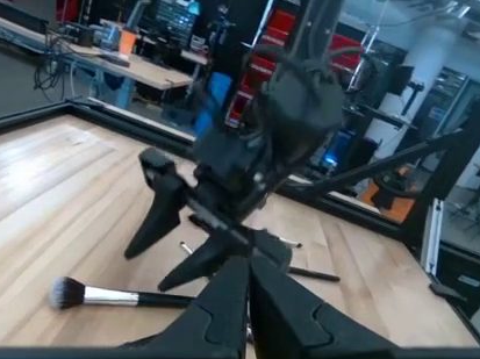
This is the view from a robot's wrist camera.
The gripper's remaining advance to be level with the brush at <73, 294> is 6.6 inches.
According to the wrist camera, the brush at <73, 294> sits relative to the claw's center line at 4.5 inches down.
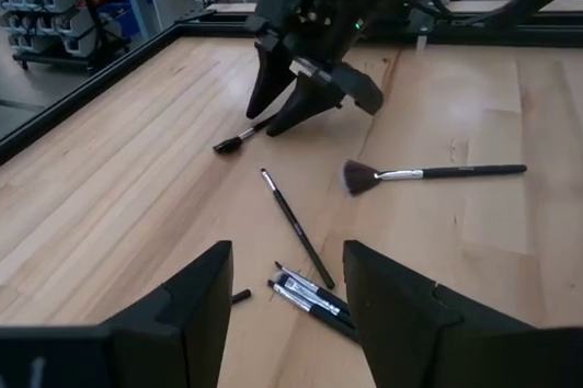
The gripper's remaining advance to be level with the thin makeup brush at <284, 281> is 4.6 inches.
According to the wrist camera, the thin makeup brush at <284, 281> sits relative to the claw's center line at 3.3 inches down.
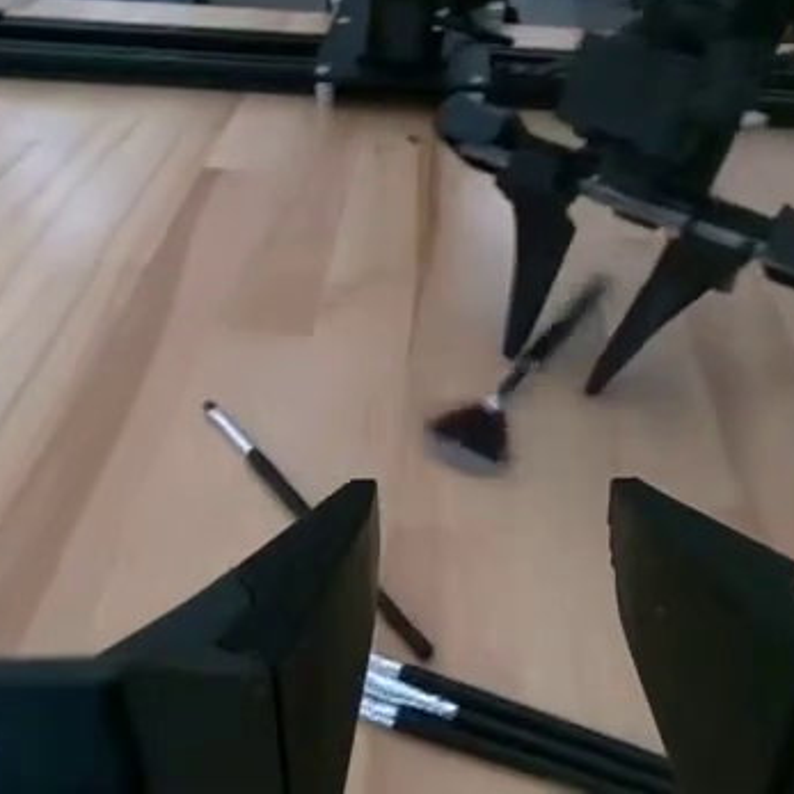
The gripper's remaining advance to be level with the brush at <472, 429> is 7.2 inches.
